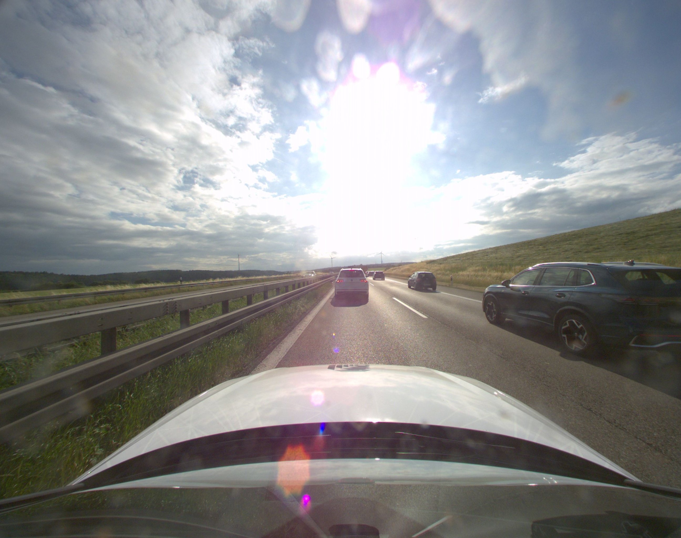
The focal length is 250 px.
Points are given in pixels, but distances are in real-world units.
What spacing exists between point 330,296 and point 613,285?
12611 mm

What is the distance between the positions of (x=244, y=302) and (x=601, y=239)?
66232mm

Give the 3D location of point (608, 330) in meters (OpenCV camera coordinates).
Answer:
(4.01, 0.95, 3.88)

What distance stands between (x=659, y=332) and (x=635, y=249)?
42.1 meters

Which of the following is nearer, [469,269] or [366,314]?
[366,314]

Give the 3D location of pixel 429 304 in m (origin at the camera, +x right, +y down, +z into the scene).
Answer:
(3.70, 1.59, 11.17)

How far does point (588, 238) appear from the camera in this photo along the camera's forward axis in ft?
174

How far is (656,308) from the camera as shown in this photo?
3.47 m

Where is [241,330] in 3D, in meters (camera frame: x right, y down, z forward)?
(-2.15, 1.29, 5.26)

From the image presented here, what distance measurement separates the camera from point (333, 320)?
7.79 meters

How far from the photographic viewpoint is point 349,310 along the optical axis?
9.63m

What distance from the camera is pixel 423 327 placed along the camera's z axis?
6.69 m

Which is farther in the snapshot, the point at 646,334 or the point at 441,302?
the point at 441,302

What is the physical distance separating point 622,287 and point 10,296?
22593 mm

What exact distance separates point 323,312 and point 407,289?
12656 millimetres

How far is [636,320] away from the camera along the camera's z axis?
3.58 meters

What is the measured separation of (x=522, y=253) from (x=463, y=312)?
5715cm

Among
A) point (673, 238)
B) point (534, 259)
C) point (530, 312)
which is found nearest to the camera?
point (530, 312)

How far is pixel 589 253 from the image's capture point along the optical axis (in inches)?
1408

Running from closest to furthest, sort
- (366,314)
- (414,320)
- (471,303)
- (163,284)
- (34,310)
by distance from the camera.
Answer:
(414,320) → (366,314) → (471,303) → (34,310) → (163,284)

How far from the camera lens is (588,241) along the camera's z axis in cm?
4917

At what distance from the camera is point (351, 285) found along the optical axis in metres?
12.9

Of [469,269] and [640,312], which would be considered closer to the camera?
[640,312]
